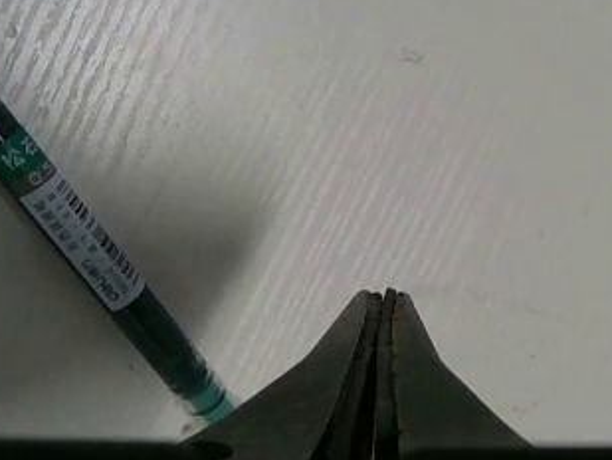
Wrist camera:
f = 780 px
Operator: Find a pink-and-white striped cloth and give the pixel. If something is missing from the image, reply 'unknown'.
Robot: unknown
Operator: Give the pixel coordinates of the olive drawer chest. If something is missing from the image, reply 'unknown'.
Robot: unknown
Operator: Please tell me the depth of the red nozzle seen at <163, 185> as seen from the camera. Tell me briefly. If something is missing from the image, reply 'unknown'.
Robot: unknown
